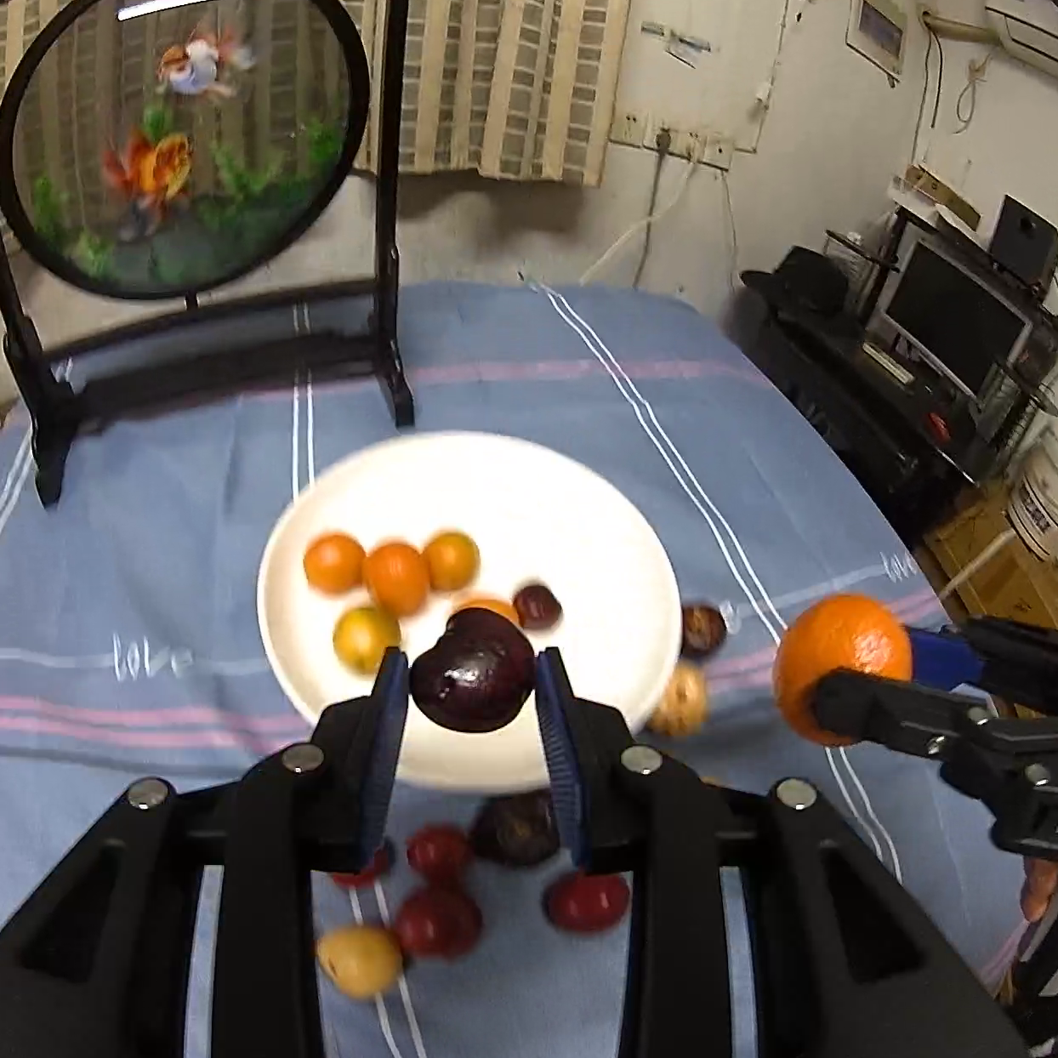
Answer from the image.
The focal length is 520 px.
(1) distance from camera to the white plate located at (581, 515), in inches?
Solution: 14.5 in
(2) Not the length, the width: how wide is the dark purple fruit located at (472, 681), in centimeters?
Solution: 2.5 cm
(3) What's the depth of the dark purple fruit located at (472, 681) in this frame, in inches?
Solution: 4.5 in
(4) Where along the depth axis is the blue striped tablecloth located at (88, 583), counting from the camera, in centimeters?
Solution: 30.4 cm
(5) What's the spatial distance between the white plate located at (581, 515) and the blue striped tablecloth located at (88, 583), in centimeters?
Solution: 36.5 cm
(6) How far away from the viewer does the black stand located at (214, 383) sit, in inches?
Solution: 16.8 in
